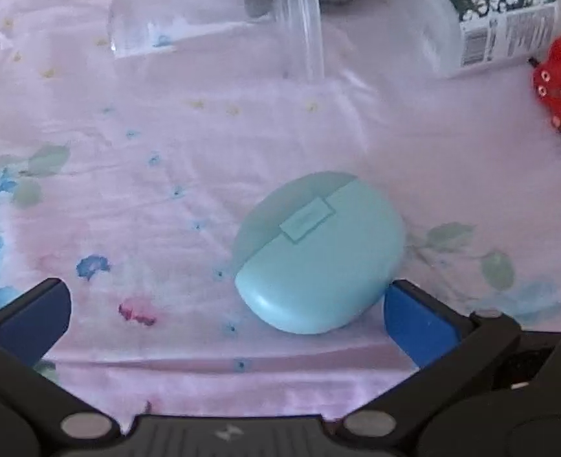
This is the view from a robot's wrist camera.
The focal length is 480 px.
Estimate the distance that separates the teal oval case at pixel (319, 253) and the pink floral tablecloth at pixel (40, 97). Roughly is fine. 170 mm.
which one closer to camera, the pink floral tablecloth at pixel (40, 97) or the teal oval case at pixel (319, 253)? The teal oval case.
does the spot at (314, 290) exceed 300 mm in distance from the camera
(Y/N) N.
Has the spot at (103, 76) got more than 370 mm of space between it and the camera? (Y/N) N.
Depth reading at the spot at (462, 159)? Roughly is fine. 185 mm.
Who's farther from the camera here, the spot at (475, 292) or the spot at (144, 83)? The spot at (144, 83).
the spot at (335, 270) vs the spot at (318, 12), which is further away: The spot at (318, 12).
